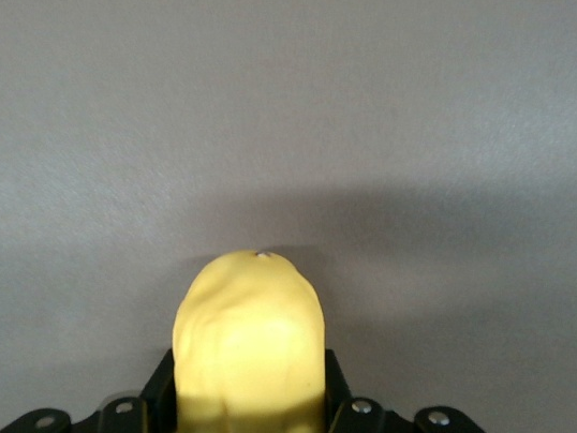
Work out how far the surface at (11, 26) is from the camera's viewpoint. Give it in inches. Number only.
6.6
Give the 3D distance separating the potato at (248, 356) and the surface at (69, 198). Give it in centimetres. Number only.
10.3
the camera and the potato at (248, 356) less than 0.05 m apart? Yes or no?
No
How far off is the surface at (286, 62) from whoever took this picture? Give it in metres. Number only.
0.170
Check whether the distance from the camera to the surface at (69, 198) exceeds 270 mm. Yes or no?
No
